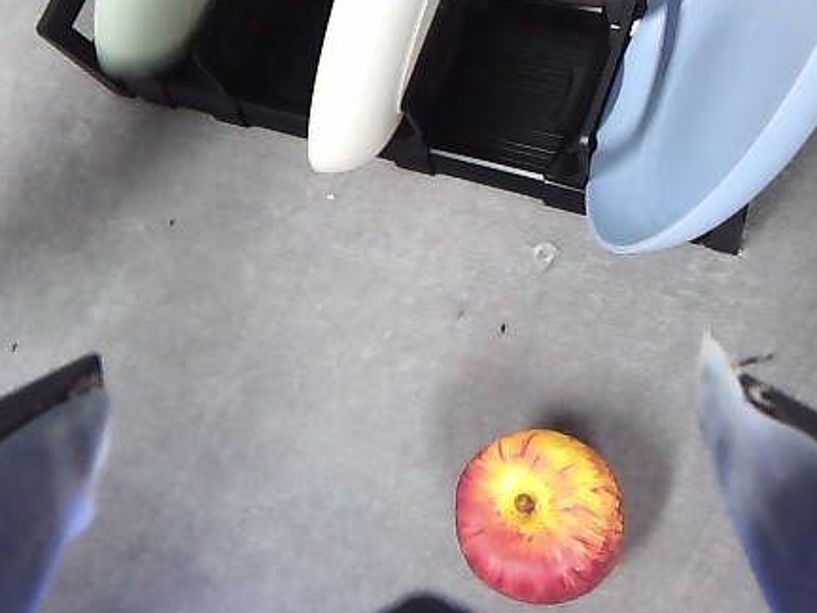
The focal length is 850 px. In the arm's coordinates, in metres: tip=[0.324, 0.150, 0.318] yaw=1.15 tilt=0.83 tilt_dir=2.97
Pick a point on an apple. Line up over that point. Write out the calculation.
Apple: at (541, 515)
Where the gripper would land: (558, 518)
Offset right in the image ≈ -0.007 m
Offset up in the image ≈ 0.001 m
Image right, in the arm's axes = (cos(yaw), sin(yaw)) = (cos(1.15), sin(1.15)) = (0.408, 0.913)
Image up, in the arm's axes = (-sin(yaw), cos(yaw)) = (-0.913, 0.408)
Move = offset right × image right + offset up × image up = -0.007 × (0.408, 0.913) + 0.001 × (-0.913, 0.408) = (-0.004, -0.006) m
Goal = tip + move = (0.324, 0.150) + (-0.004, -0.006) = (0.320, 0.144) m
Distance to move = √((-0.004)² + (-0.006)²) = 0.007 m
Lined up to begin with (within 0.02 m)? 0.007 < 0.02, so yes
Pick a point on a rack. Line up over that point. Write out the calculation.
Rack: at (492, 86)
Where the gripper would land: (558, 518)
Offset right in the image ≈ -0.027 m
Offset up in the image ≈ 0.236 m
Image right, in the arm's axes = (cos(yaw), sin(yaw)) = (cos(1.15), sin(1.15)) = (0.408, 0.913)
Image up, in the arm's axes = (-sin(yaw), cos(yaw)) = (-0.913, 0.408)
Move = offset right × image right + offset up × image up = -0.027 × (0.408, 0.913) + 0.236 × (-0.913, 0.408) = (-0.226, 0.072) m
Goal = tip + move = (0.324, 0.150) + (-0.226, 0.072) = (0.098, 0.222) m
Distance to move = √((-0.226)² + 0.072²) = 0.237 m
Lined up to begin with (within 0.02 m)? 0.237 ≥ 0.02, so no
